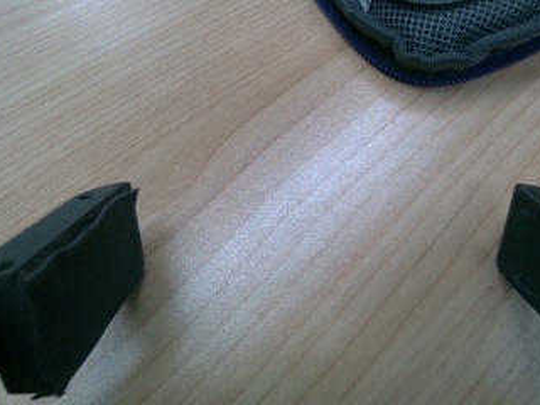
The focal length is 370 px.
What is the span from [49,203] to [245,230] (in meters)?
0.057

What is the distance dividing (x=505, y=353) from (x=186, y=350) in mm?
78

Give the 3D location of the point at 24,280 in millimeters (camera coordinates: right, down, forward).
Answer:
(-35, 11, 55)

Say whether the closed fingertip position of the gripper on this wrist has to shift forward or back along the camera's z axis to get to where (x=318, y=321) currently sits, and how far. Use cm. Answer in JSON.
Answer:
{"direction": "back", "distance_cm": 2.0}

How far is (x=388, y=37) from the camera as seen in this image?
0.369ft

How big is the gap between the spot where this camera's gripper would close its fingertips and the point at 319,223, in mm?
11

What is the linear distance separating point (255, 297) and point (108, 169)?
0.058 meters

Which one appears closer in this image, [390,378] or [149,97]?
[390,378]

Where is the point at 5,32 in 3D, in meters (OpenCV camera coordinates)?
(-0.092, -0.060, 0.135)

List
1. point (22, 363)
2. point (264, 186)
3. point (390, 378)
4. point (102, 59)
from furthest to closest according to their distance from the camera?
point (102, 59)
point (264, 186)
point (390, 378)
point (22, 363)

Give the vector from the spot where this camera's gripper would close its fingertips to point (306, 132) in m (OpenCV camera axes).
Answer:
(-0.007, -0.024, 0.002)

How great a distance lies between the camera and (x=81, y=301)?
0.067 m

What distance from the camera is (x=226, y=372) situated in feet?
0.289

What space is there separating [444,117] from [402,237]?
0.142 feet

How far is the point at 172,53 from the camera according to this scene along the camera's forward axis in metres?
0.128

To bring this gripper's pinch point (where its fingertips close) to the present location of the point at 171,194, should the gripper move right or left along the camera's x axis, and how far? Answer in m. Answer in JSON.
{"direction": "left", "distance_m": 0.046}

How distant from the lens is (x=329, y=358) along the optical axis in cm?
8.7

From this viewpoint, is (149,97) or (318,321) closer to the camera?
(318,321)

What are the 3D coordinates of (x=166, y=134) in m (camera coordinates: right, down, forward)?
(-0.032, -0.021, 0.115)

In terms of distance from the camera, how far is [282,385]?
86 millimetres

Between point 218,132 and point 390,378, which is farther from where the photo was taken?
point 218,132

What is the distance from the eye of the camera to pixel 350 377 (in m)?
0.086

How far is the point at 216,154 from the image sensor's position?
0.366 ft

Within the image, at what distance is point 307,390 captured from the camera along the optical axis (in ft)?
0.280

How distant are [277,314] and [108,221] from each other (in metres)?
0.045

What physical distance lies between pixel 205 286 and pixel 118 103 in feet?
0.218

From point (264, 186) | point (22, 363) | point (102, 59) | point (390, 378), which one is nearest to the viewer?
point (22, 363)
